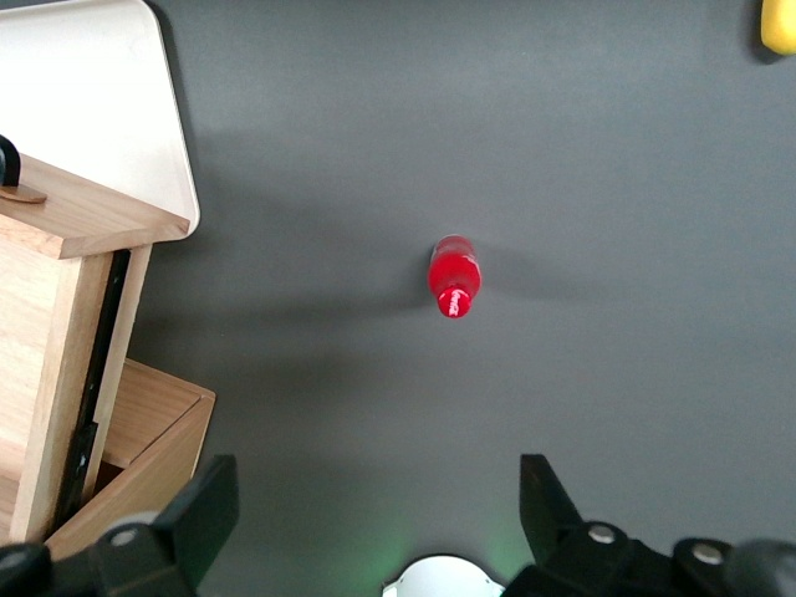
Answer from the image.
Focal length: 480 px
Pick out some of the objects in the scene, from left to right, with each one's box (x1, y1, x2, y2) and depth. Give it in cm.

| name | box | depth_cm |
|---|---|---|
| white tray | [0, 0, 199, 234] | 55.4 |
| wooden drawer cabinet | [0, 157, 189, 541] | 32.3 |
| red bottle | [428, 235, 481, 318] | 42.7 |

